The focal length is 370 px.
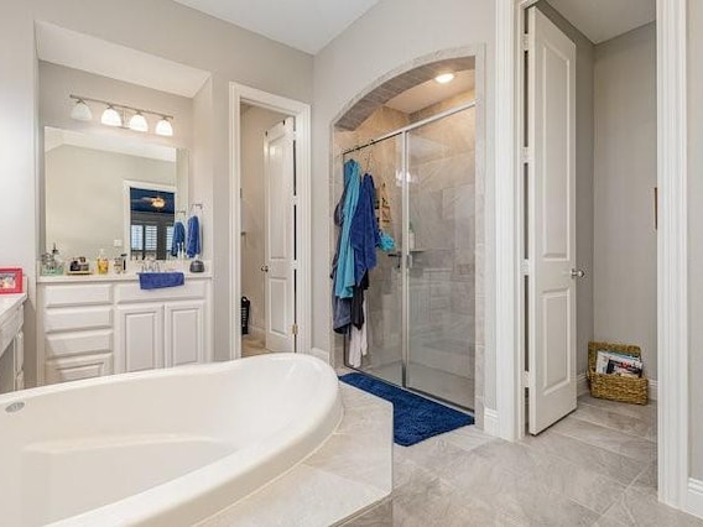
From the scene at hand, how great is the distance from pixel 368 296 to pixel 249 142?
241 cm

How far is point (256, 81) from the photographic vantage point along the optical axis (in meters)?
3.09

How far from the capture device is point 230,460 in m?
0.80

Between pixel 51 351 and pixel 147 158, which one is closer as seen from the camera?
pixel 51 351

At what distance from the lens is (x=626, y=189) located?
273 cm

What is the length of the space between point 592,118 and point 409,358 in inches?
90.7

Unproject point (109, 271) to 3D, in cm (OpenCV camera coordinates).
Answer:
(-192, 7, 289)

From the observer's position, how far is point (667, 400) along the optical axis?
147 cm

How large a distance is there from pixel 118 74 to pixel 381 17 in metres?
2.10

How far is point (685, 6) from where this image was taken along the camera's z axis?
4.66ft

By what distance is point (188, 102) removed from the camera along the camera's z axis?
11.0 feet

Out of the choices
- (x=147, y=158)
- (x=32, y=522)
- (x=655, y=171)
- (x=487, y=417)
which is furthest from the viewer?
(x=147, y=158)

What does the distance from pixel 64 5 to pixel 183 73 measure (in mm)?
766

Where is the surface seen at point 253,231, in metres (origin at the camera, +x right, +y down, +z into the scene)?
(-1.16, -0.37, 4.34)

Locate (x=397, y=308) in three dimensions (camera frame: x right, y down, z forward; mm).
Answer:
(394, 388, 3195)

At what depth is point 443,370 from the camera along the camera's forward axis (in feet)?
9.91

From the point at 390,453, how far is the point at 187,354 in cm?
226

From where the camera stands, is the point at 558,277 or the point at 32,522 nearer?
the point at 32,522

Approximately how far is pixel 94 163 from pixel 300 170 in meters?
1.65

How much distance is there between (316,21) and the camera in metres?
2.94

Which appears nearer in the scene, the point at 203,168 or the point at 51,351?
the point at 51,351

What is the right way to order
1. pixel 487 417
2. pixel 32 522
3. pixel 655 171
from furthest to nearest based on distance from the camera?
pixel 655 171
pixel 487 417
pixel 32 522

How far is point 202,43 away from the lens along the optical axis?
9.23ft
